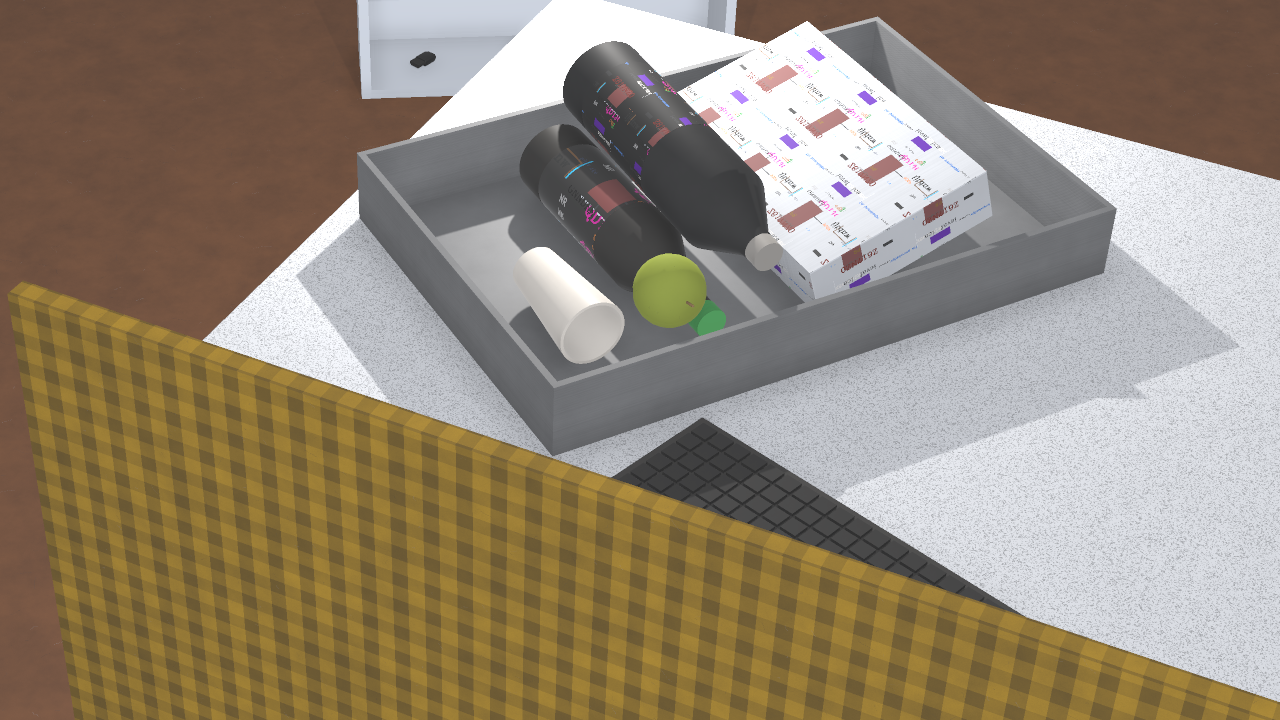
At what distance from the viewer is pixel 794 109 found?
2.27 meters

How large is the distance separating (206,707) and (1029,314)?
83.2 cm

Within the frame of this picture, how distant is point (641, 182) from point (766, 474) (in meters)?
0.35

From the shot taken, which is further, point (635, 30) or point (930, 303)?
point (635, 30)

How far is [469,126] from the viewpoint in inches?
88.64

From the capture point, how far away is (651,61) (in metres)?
2.51

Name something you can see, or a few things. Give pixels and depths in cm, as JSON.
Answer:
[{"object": "cup", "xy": [568, 306], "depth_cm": 205.1}, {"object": "bottle", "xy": [671, 153], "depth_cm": 212.2}]

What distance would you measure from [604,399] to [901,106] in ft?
1.57

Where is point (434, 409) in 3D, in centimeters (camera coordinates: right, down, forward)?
(-18.0, 4.3, 202.7)

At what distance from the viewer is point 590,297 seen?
205.4 cm

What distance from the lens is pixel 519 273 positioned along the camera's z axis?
2.12m

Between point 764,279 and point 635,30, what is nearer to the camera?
point 764,279

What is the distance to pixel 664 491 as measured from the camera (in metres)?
1.93

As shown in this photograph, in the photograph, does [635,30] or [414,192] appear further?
[635,30]

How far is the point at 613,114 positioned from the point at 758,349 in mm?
294

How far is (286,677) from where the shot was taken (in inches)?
75.97

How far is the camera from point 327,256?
2.20 meters

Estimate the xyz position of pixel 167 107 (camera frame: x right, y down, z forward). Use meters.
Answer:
(-0.802, -0.428, 3.935)
